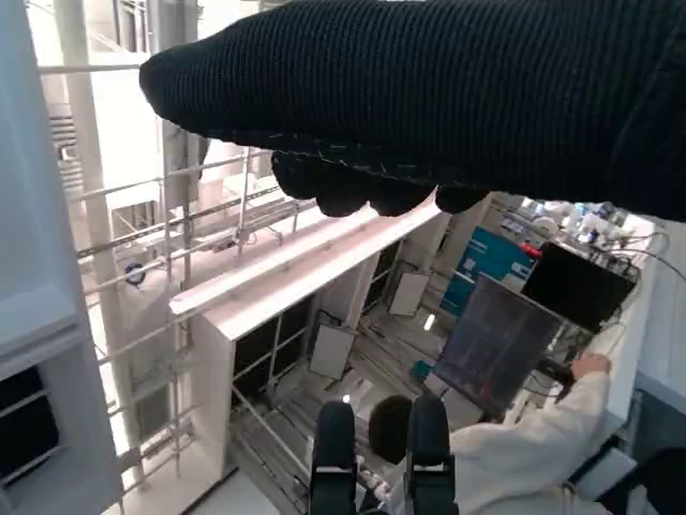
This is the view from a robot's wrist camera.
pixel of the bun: not in this picture
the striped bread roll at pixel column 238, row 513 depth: no striped bread roll in view
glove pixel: column 429, row 97
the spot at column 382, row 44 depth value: 6 cm
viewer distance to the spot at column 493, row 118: 6 cm
